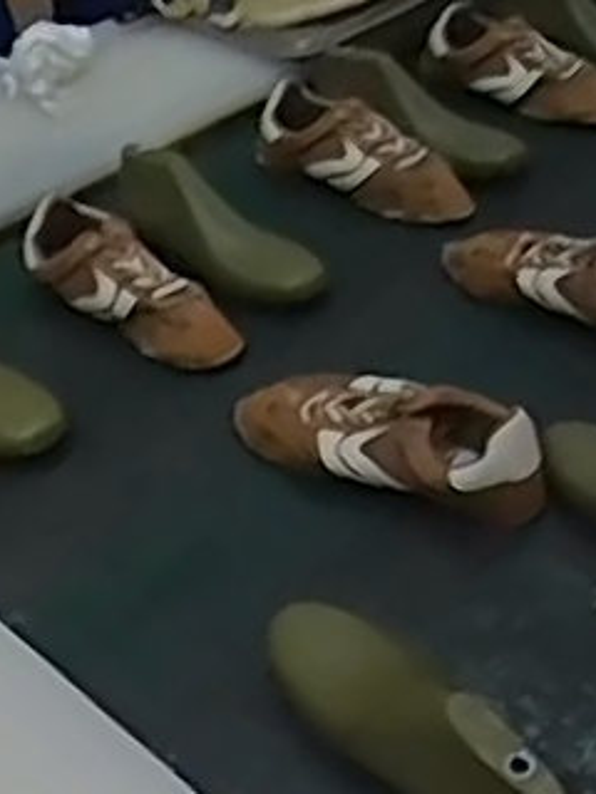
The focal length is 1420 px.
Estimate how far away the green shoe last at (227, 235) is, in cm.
126.8
